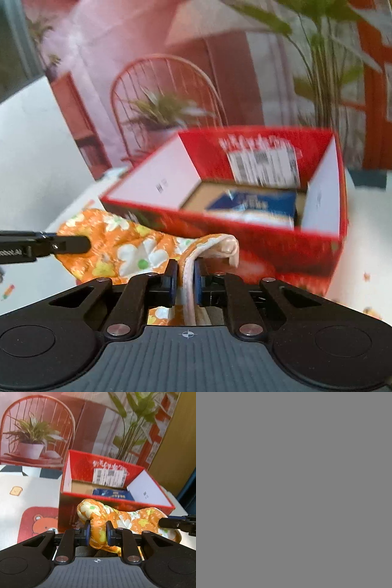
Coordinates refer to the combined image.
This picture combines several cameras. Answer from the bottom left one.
From the viewpoint of this photo, the white barcode label at (x=110, y=478) is 46.5 centimetres away.
The straight-line distance between the spot at pixel (x=98, y=530) and the white barcode label at (x=110, y=478) is 34.8 centimetres.
From where the picture was taken, the white tablecloth at (x=2, y=508) is about 26.8 centimetres away.
Looking through the camera, the spot at pixel (x=43, y=506) is about 32.8 centimetres away.
The direct distance between the spot at pixel (x=31, y=549) and the white tablecloth at (x=2, y=508) works out to 31.2 centimetres.
Looking through the camera, the spot at pixel (x=57, y=570) is about 4.8 centimetres away.
As for the spot at pixel (x=31, y=549) and the spot at pixel (x=98, y=530), the farther away is the spot at pixel (x=98, y=530).
